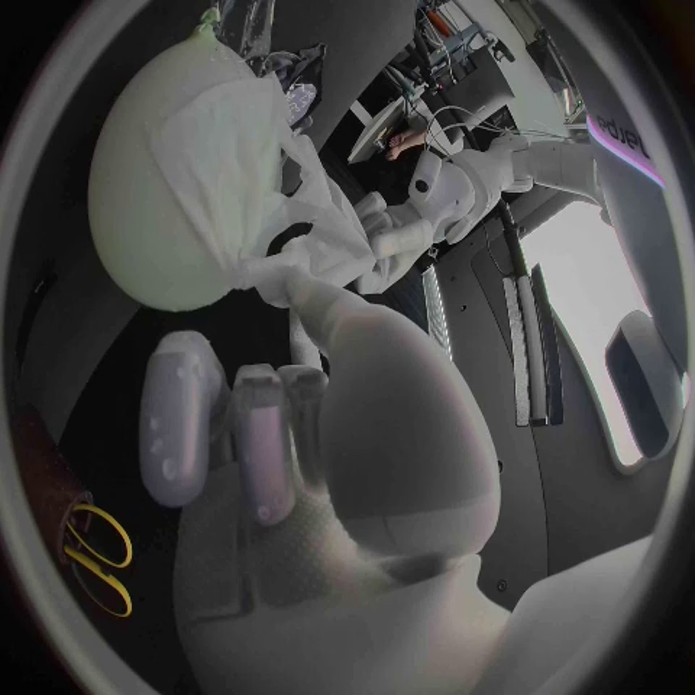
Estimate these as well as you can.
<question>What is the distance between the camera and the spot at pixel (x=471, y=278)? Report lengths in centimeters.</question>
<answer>186.7 centimeters.</answer>
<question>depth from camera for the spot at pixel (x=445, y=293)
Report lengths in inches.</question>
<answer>85.6 inches.</answer>
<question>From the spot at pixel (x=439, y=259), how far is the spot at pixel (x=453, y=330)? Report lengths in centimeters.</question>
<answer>124.1 centimeters.</answer>
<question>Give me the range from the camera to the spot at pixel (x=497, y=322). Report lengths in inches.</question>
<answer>54.0 inches.</answer>
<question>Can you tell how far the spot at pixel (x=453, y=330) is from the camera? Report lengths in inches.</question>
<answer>70.8 inches.</answer>
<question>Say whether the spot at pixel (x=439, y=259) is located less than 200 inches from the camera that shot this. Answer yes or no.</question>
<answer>Yes.</answer>
